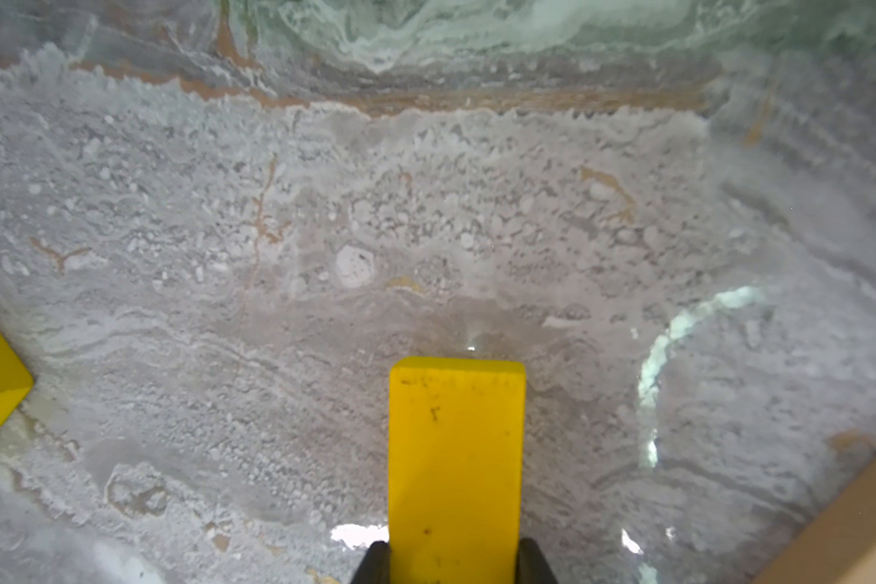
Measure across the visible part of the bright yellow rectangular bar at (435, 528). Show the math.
Real size ~ 2.9 cm
Opposite edges: (389, 527), (518, 531)
Size in the image = sqrt((518 - 389)**2 + (531 - 527)**2) = 129 px
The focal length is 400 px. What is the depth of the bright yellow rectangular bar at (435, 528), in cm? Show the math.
Distance from the camera = focal length * real size / size in the image = 400 * 2.9 / 129 = 9.0 cm
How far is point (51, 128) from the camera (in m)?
0.112
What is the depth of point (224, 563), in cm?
11.7
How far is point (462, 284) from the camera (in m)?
0.098
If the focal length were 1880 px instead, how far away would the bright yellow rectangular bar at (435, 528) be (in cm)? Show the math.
Distance from the camera = focal length * real size / size in the image = 1880 * 2.9 / 129 = 42.3 cm
